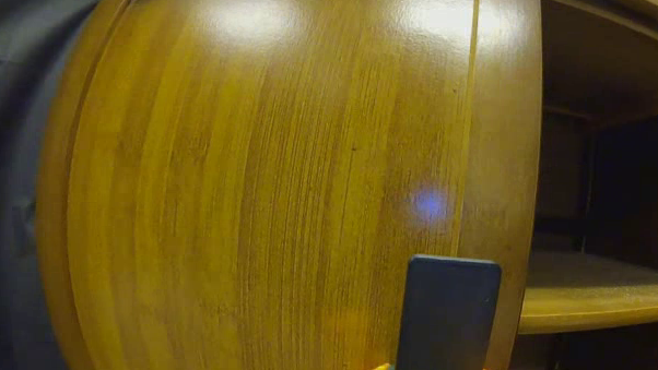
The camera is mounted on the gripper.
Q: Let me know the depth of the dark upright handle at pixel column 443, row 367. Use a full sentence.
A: In camera coordinates, the dark upright handle at pixel column 443, row 367 has a depth of 10.1 cm.
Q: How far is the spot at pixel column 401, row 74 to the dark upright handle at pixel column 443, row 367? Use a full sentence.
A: Measured point to point, the spot at pixel column 401, row 74 and the dark upright handle at pixel column 443, row 367 are 13.2 cm apart.
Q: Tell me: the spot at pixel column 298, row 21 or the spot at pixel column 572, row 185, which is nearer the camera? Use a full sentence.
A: Of the spot at pixel column 298, row 21 and the spot at pixel column 572, row 185, the one in front from the camera's view is the spot at pixel column 298, row 21.
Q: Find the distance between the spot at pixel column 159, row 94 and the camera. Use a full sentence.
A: From the lens, the spot at pixel column 159, row 94 is about 15.8 cm away.
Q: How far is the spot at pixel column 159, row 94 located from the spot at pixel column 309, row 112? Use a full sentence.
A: The actual distance between the spot at pixel column 159, row 94 and the spot at pixel column 309, row 112 is close to 8.3 cm.
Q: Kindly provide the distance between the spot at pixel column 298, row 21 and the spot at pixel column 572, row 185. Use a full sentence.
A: The 3D distance between the spot at pixel column 298, row 21 and the spot at pixel column 572, row 185 comes to 49.1 cm.
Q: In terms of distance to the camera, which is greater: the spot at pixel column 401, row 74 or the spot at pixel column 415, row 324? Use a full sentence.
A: Of the spot at pixel column 401, row 74 and the spot at pixel column 415, row 324, the more remote from the camera is the spot at pixel column 401, row 74.
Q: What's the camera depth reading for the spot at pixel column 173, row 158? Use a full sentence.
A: Relative to the camera, the spot at pixel column 173, row 158 sits at a depth of 15.5 cm.
